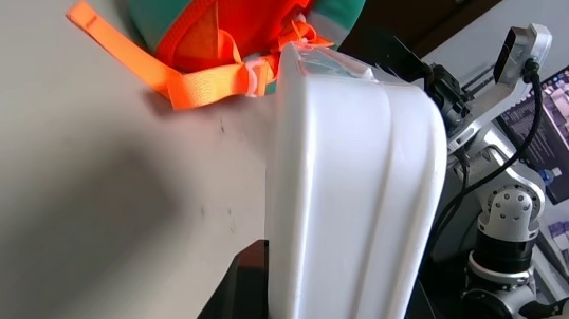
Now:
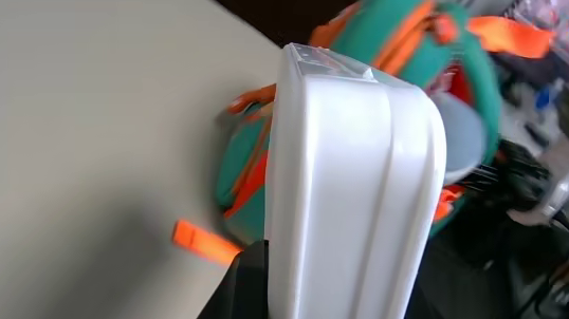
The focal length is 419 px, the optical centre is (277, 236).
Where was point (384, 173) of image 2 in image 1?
moved
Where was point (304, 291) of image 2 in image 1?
moved
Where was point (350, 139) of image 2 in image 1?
moved
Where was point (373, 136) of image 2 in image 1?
moved
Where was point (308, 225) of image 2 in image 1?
moved
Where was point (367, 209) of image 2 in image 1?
moved
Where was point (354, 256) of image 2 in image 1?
moved
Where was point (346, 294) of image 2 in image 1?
moved
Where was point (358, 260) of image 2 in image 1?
moved
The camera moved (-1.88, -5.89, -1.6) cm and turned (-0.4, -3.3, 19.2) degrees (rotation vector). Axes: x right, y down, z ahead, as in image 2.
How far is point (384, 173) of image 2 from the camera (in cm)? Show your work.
Same point in image 1: it moved, so can't triangulate
Depth by eye ~ 7.1 cm
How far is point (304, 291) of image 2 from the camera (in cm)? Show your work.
Same point in image 1: it moved, so can't triangulate
Depth by eye ~ 7.9 cm
